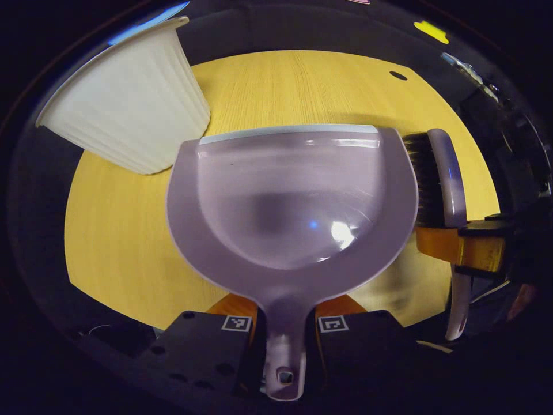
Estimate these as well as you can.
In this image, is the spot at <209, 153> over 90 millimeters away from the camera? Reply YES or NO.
YES.
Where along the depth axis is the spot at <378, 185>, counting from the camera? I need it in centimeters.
Around 14.5 centimeters.
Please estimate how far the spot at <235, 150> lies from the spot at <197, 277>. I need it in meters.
Around 0.149 meters.
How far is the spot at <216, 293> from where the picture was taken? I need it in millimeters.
Around 161 millimeters.
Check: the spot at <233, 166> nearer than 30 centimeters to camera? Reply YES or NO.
YES.
